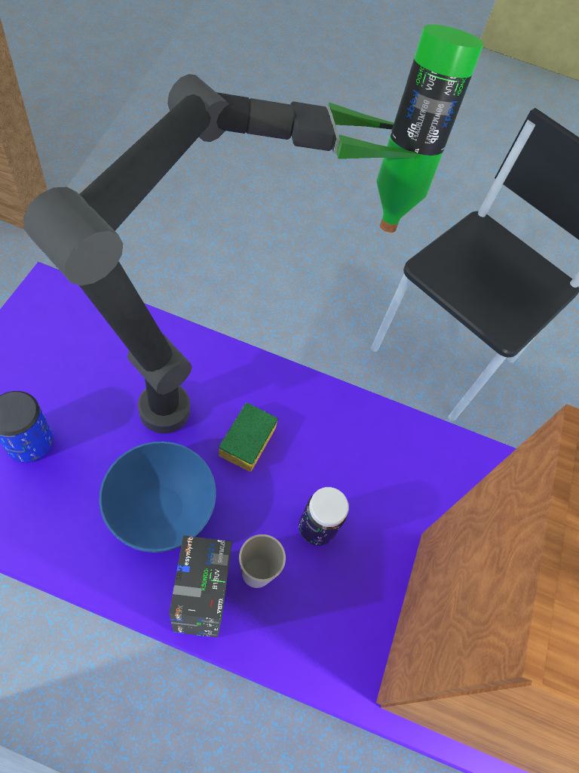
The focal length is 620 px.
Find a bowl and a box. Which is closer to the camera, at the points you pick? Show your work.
Bowl: pixel (157, 496), depth: about 98.1 cm
Box: pixel (200, 586), depth: about 77.0 cm
Compare the depths: 77.0 < 98.1
Closer to the camera: box
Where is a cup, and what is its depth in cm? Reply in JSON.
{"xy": [261, 560], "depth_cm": 95.3}
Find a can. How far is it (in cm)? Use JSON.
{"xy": [23, 427], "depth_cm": 89.7}
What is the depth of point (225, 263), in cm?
241.7
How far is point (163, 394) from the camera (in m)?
0.95
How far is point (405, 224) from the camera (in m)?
2.65
